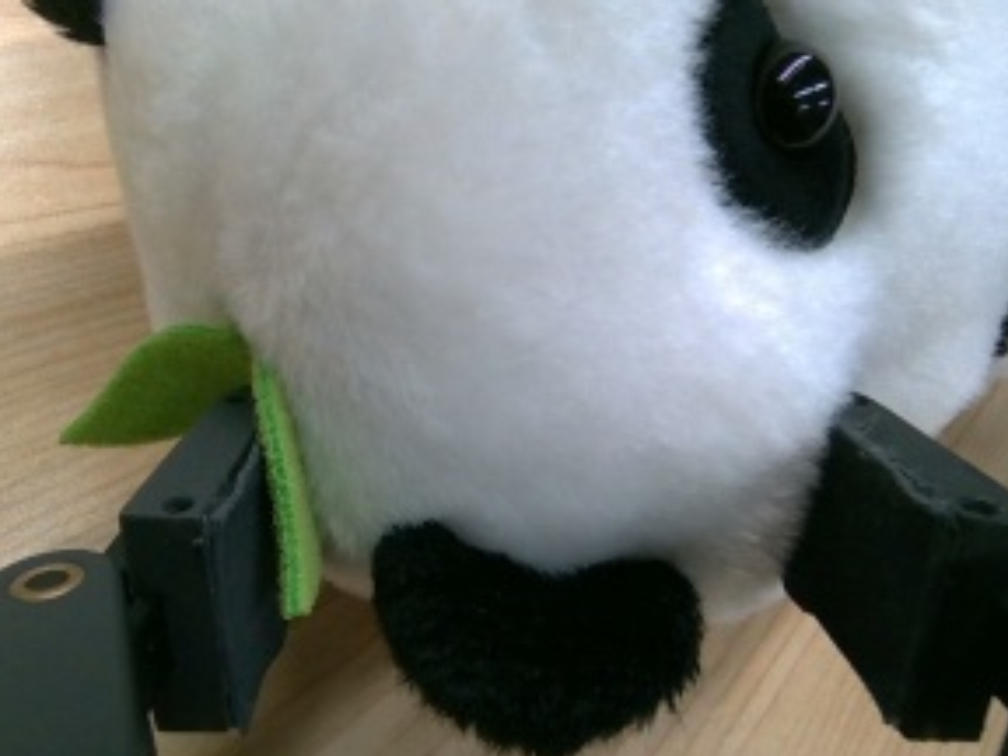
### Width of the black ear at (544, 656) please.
Something like 0.7 inches.

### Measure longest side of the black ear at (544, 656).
Somewhere around 1.4 inches.

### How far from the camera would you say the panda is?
It's roughly 3.0 inches from the lens.

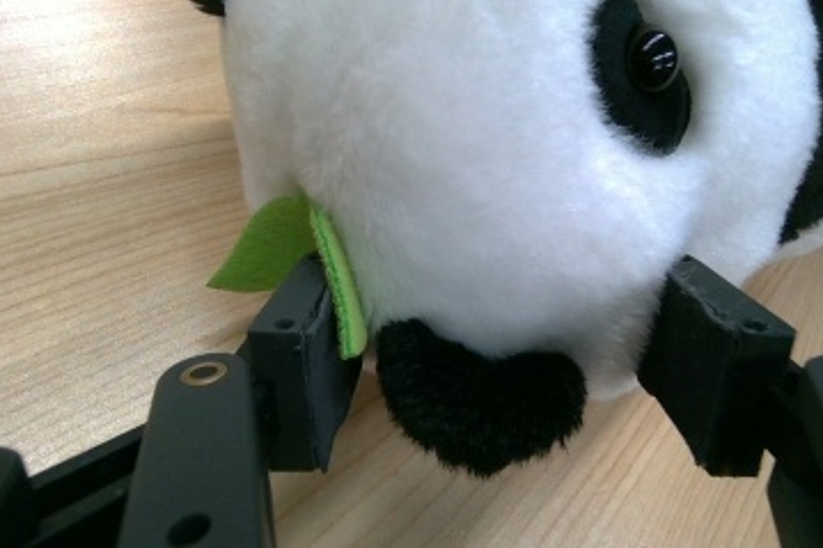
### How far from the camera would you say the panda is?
It's roughly 3.2 inches from the lens.

